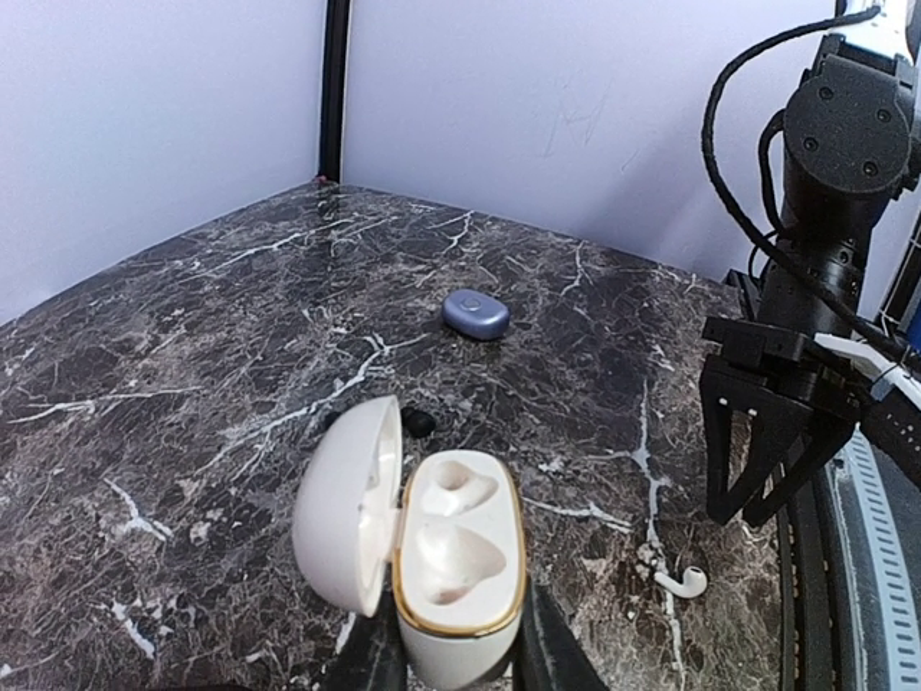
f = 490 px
Rebuilding this photo as paper cutout layers, should the lid be placed in front of the white earbud at pixel (692, 586)?
Answer:
yes
Moving straight at a fixed speed, which of the lid or the white earbud at pixel (692, 586) would take the camera fewer seconds to touch?
Answer:
the lid
